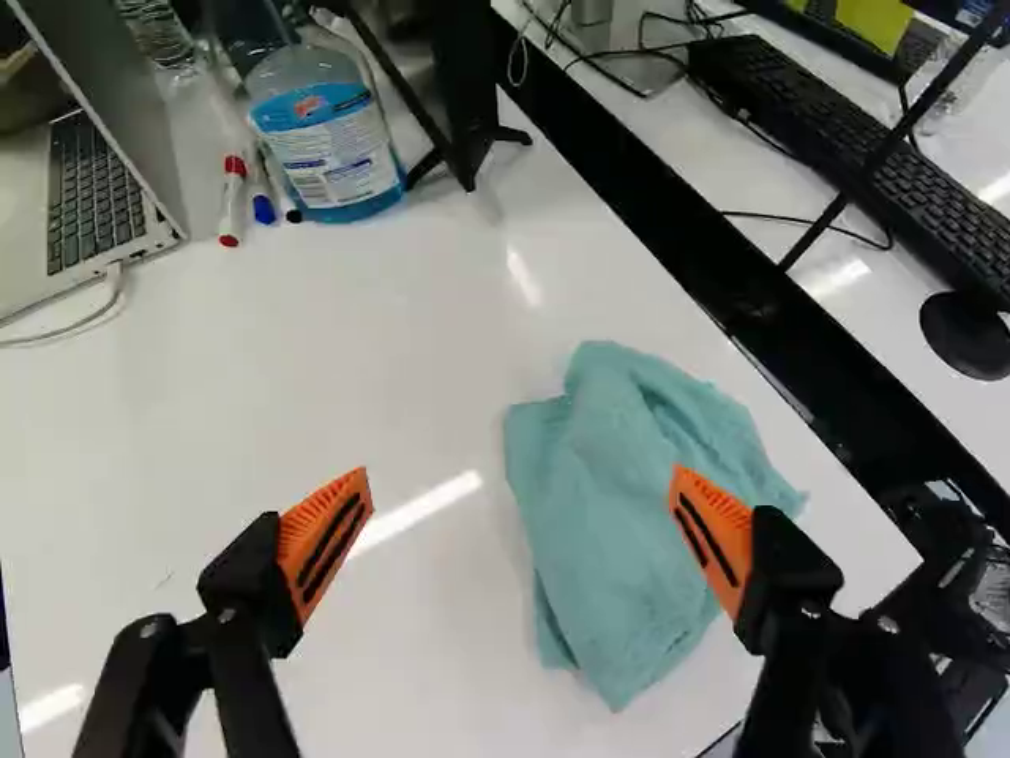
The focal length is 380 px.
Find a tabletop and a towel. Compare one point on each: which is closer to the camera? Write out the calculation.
Tabletop: pixel (363, 346), depth ≈ 32.9 cm
Towel: pixel (632, 523), depth ≈ 22.9 cm
Comparison: 22.9 < 32.9
Closer: towel
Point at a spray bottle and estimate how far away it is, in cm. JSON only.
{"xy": [325, 135], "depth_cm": 30.7}
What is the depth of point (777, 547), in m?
0.105
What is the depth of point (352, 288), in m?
0.352
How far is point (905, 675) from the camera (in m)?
0.086
